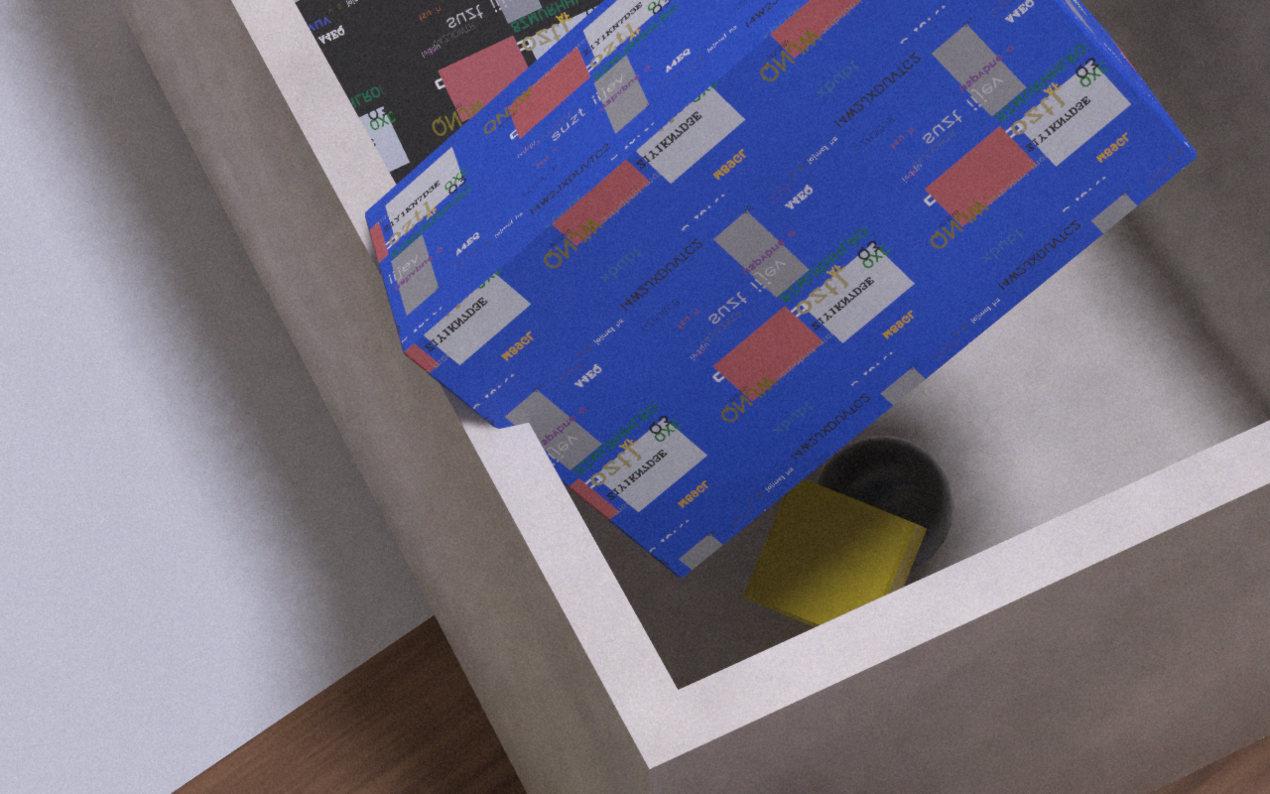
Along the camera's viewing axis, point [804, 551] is 792 millimetres out.
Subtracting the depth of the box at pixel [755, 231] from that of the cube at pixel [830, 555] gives 119 millimetres.
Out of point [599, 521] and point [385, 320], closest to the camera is point [385, 320].
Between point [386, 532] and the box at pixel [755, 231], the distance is 232 millimetres.
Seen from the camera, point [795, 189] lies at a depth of 667 millimetres.
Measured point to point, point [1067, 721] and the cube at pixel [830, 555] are 82 millimetres apart.
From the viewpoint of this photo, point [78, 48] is 959 millimetres away.
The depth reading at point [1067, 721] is 743 millimetres.
